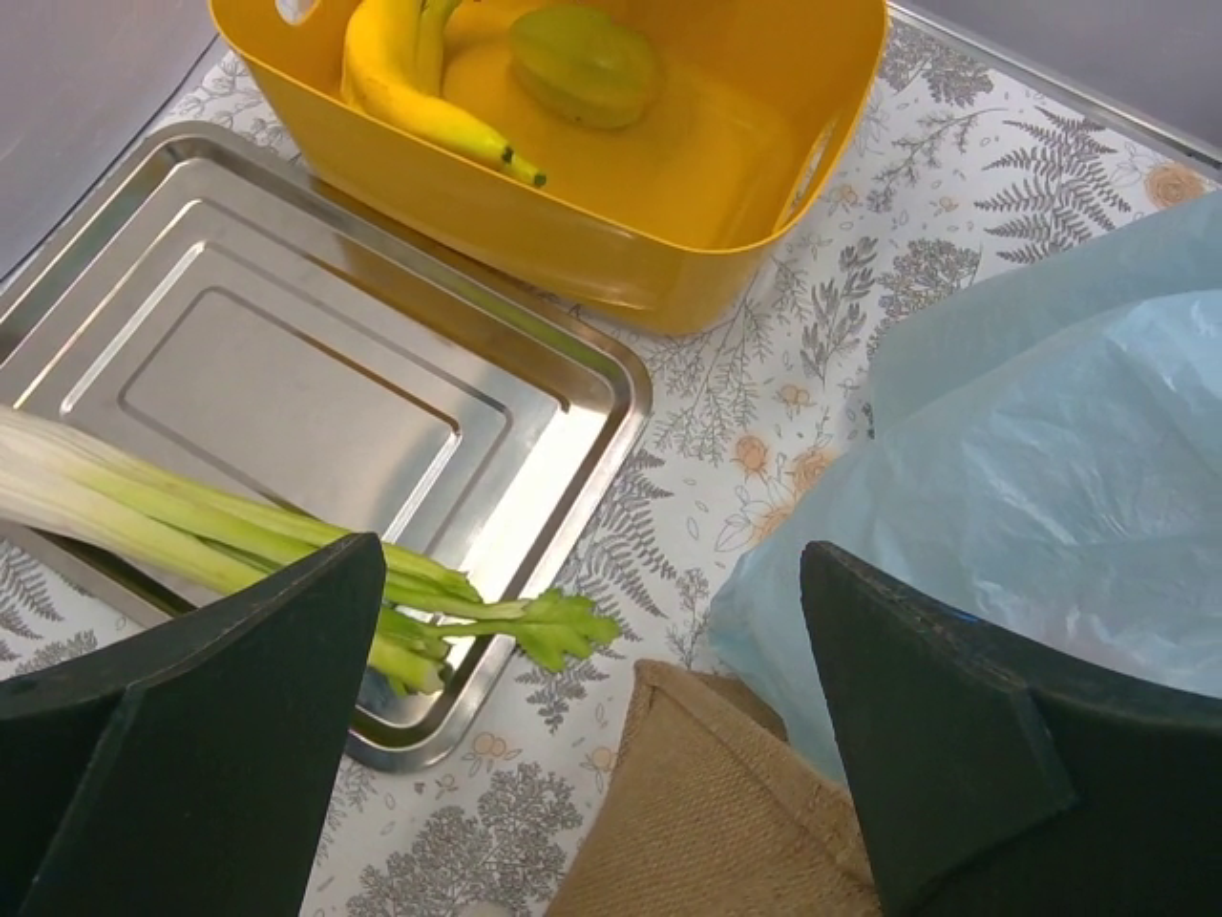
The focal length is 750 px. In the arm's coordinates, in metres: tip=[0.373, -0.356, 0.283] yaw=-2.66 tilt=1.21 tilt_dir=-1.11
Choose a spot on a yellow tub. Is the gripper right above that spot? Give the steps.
Yellow tub: pixel (655, 218)
Going straight down, the gripper lands at: (565, 657)
Offset right in the picture ≈ 0.049 m
Offset up in the picture ≈ 0.262 m
Picture right, in the arm's axes = (cos(yaw), sin(yaw)) = (cos(-2.66), sin(-2.66)) = (-0.886, -0.463)
Picture up, in the arm's axes = (-sin(yaw), cos(yaw)) = (0.463, -0.886)
Move = offset right · picture right + offset up · picture up = 0.049 · (-0.886, -0.463) + 0.262 · (0.463, -0.886) = (0.078, -0.255) m
New position = tip + move = (0.373, -0.356) + (0.078, -0.255) = (0.451, -0.611) m
Length of the move = √(0.078² + (-0.255)²) = 0.267 m
Lined up (within 0.02 m)? 0.267 ≥ 0.02, so no
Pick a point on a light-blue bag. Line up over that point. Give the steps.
Light-blue bag: pixel (1037, 482)
Going straight down, the gripper lands at: (565, 657)
Offset right in the picture ≈ 0.110 m
Offset up in the picture ≈ 0.024 m
Picture right, in the arm's axes = (cos(yaw), sin(yaw)) = (cos(-2.66), sin(-2.66)) = (-0.886, -0.463)
Picture up, in the arm's axes = (-sin(yaw), cos(yaw)) = (0.463, -0.886)
Move = offset right · picture right + offset up · picture up = 0.110 · (-0.886, -0.463) + 0.024 · (0.463, -0.886) = (-0.086, -0.072) m
New position = tip + move = (0.373, -0.356) + (-0.086, -0.072) = (0.287, -0.428) m
Length of the move = √((-0.086)² + (-0.072)²) = 0.112 m
Already lined up (within 0.02 m)? 0.112 ≥ 0.02, so no
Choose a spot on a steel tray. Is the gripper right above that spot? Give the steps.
Steel tray: pixel (222, 319)
Going straight down, the gripper lands at: (565, 657)
Offset right in the picture ≈ -0.203 m
Offset up in the picture ≈ 0.186 m
Picture right, in the arm's axes = (cos(yaw), sin(yaw)) = (cos(-2.66), sin(-2.66)) = (-0.886, -0.463)
Picture up, in the arm's axes = (-sin(yaw), cos(yaw)) = (0.463, -0.886)
Move = offset right · picture right + offset up · picture up = -0.203 · (-0.886, -0.463) + 0.186 · (0.463, -0.886) = (0.266, -0.071) m
New position = tip + move = (0.373, -0.356) + (0.266, -0.071) = (0.639, -0.427) m
Length of the move = √(0.266² + (-0.071)²) = 0.275 m
Lined up (within 0.02 m)? 0.275 ≥ 0.02, so no
